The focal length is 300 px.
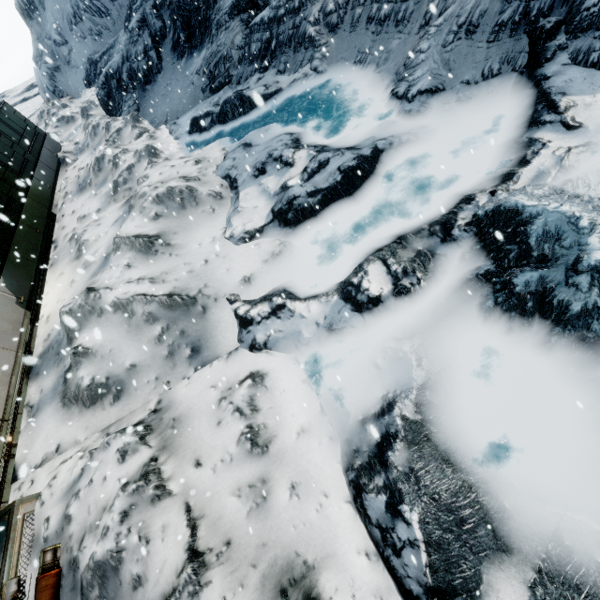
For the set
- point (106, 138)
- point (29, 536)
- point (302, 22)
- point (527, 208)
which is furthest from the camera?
point (106, 138)

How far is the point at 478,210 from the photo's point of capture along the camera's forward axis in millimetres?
4480

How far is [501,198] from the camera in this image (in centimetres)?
437

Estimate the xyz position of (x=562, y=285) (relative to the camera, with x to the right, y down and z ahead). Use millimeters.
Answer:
(3092, -171, 3527)

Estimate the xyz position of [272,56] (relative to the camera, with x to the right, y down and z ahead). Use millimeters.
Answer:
(-965, -8490, 10469)

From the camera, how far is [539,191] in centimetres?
414

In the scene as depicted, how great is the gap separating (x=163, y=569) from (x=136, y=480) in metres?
1.08

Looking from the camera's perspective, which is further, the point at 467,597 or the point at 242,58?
the point at 242,58

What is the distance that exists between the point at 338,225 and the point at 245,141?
5146mm

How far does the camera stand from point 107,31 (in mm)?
23406

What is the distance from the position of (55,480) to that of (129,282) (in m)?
3.87

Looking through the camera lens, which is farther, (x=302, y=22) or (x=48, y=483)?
(x=302, y=22)

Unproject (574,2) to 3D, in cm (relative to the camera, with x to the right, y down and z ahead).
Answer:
(457, -496, 500)

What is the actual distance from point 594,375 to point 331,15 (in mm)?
11198

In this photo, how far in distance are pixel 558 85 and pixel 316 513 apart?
7.46 m

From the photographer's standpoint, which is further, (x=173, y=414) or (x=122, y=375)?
(x=122, y=375)

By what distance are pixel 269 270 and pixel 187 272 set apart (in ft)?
6.47

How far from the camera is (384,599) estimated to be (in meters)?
3.20

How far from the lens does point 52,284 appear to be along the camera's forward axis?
356 inches

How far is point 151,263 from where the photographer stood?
7.21 m

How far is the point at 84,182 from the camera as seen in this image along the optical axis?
1207cm

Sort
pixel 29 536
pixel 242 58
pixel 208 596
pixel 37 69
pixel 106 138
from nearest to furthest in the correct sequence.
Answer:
pixel 208 596, pixel 29 536, pixel 242 58, pixel 106 138, pixel 37 69

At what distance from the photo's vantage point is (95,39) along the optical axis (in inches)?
925
